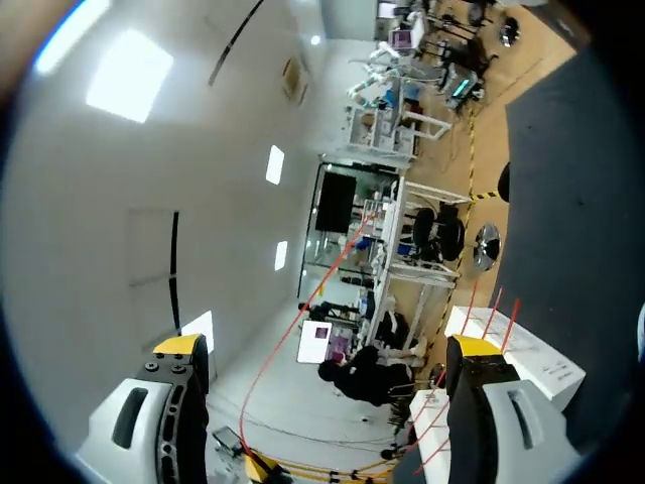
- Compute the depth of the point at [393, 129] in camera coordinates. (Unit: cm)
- 265.4 cm
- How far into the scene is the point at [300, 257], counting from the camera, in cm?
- 607.6 cm
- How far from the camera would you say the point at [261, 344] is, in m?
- 3.780 m
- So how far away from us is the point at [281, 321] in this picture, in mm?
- 4881 mm
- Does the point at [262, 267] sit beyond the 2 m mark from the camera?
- yes
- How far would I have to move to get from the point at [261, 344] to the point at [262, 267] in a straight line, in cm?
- 155.2 cm
